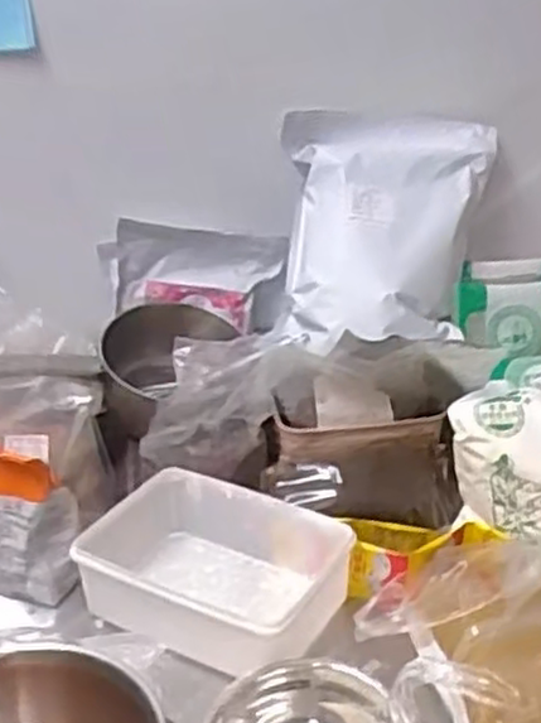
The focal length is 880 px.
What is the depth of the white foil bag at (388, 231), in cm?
91.4
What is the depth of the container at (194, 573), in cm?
77.6
